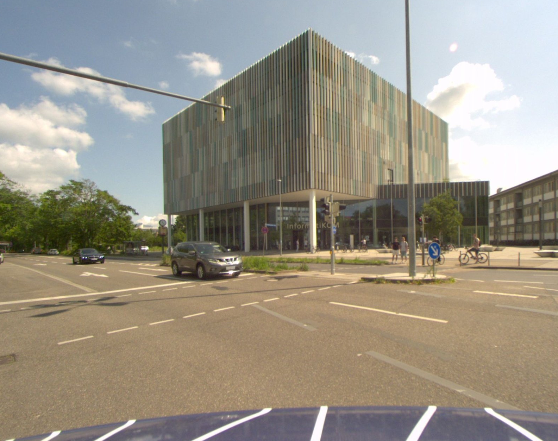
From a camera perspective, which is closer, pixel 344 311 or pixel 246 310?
pixel 344 311

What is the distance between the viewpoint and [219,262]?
549 inches

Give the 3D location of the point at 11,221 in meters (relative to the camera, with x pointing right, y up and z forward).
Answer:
(-45.57, -0.49, 63.45)

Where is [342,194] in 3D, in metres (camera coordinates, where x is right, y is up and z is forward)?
(9.08, 3.60, 44.37)

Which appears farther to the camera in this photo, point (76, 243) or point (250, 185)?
point (76, 243)

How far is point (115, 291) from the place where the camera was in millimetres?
12749

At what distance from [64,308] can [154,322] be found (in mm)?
4030

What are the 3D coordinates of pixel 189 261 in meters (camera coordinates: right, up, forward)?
(-3.79, -1.84, 14.79)

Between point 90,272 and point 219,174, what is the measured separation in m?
37.0

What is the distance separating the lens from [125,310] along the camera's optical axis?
9217 millimetres

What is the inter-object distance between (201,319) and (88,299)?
5.86m

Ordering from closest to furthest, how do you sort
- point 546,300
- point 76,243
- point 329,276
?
point 546,300
point 329,276
point 76,243

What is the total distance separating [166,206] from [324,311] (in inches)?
2800

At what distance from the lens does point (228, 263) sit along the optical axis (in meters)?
14.0

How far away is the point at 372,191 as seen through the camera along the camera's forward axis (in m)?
48.4

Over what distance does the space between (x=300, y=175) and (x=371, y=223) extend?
15.3 metres

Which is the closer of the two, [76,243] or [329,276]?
[329,276]

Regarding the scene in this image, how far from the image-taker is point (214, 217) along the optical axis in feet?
220

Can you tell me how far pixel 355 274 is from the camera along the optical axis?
15.4 meters

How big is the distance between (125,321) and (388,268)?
1578cm

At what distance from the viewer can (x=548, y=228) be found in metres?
45.9

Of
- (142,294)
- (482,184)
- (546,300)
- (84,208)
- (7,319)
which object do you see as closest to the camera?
(546,300)

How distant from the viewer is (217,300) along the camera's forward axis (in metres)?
9.87
